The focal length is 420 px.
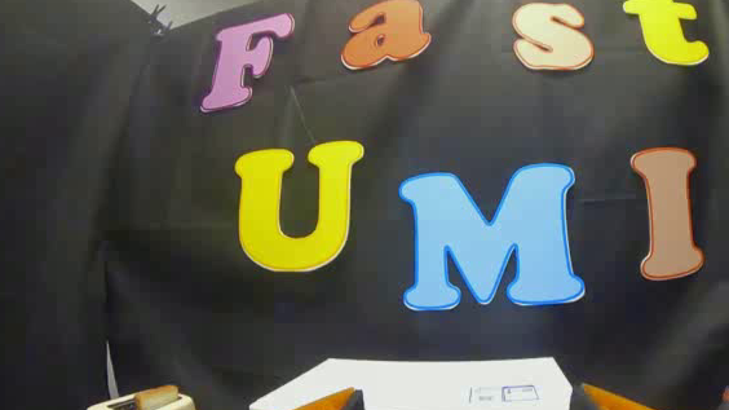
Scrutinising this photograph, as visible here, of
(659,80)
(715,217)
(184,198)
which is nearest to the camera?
(715,217)

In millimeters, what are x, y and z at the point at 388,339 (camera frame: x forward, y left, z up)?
(810, -38, -307)

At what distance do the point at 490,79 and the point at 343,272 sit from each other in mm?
562

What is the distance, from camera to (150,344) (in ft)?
3.119

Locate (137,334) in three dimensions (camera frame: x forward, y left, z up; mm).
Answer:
(965, 629, -367)

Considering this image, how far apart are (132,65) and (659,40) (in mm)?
1478

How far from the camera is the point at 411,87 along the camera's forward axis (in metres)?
0.908

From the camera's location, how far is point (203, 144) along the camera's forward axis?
104.5 cm

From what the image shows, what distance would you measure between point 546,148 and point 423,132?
10.11 inches

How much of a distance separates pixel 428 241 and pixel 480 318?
0.201 meters

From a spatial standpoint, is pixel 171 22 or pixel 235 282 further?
pixel 171 22

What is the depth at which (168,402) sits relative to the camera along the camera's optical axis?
0.623 m

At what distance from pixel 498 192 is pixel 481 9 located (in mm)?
528

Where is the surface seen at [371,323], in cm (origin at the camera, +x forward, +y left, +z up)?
(82.7, -0.7, -27.3)

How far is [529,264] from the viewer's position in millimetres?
745

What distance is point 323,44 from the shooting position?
1024mm

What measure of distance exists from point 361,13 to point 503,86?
0.457 meters

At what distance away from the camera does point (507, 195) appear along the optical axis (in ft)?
2.574

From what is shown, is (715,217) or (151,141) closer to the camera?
(715,217)

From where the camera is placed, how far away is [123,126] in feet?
3.631

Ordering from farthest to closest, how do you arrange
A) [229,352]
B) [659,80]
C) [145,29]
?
[145,29] → [229,352] → [659,80]

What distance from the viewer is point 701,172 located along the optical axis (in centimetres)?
65.2

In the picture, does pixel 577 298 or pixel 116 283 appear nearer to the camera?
pixel 577 298
